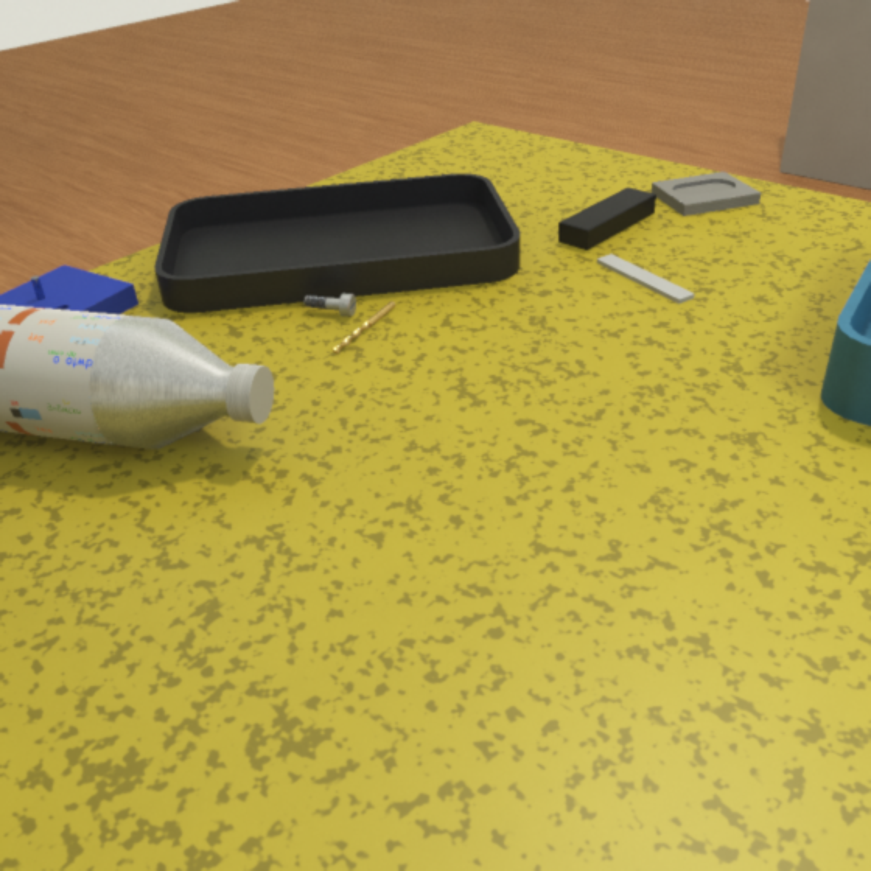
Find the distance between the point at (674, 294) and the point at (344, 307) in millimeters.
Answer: 220
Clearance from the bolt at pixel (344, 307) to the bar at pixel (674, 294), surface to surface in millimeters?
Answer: 182
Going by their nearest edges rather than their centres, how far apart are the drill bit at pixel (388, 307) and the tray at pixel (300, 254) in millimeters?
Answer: 21
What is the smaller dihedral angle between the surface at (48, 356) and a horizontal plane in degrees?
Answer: 42
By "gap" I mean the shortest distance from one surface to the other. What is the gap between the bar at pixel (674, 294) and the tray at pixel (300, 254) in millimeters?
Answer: 56
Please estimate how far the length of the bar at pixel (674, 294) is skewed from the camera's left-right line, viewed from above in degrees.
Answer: 57
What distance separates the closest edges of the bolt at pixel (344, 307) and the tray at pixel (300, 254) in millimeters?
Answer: 12
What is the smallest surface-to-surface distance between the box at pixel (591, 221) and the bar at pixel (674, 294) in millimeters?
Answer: 20
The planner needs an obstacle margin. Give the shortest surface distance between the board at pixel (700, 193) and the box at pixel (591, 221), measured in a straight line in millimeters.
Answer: 19
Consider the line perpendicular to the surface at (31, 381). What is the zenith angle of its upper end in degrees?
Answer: 64
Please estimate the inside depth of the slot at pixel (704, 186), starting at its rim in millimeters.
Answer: 4
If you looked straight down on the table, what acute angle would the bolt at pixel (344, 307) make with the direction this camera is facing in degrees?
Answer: 72
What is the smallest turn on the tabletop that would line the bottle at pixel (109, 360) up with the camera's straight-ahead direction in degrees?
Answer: 74
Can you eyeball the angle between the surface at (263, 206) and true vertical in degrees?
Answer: 0
